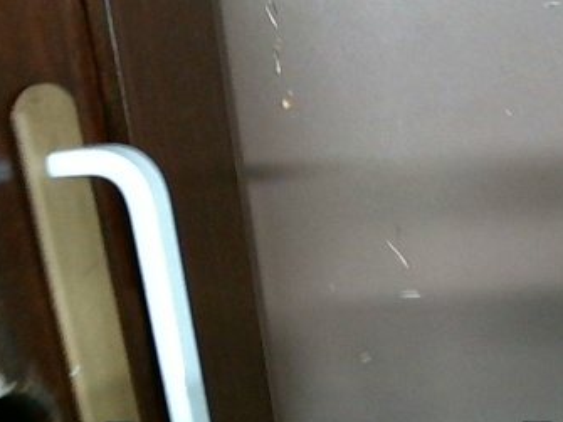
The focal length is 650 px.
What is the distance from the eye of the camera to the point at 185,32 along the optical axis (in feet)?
0.990

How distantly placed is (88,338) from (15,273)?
3.6cm

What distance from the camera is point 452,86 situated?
32.1 centimetres

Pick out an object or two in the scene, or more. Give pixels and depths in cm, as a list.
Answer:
- smooth white handle (165,337): 21.8 cm

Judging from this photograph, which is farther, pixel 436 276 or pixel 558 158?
pixel 436 276

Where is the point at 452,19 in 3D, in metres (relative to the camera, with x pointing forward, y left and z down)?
(0.312, -0.085, -0.095)

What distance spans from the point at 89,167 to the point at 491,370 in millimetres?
252

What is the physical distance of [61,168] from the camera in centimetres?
20.9

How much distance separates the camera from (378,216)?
0.350 metres

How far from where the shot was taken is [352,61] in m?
0.331

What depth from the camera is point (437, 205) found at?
339 millimetres

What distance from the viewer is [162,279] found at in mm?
212

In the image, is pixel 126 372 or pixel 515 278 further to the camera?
pixel 515 278

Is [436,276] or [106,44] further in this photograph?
[436,276]

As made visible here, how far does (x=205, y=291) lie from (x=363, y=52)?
141 millimetres

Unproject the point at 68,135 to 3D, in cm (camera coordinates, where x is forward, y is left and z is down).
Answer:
(22.0, 6.8, -2.5)

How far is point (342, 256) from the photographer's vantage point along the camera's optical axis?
0.362m
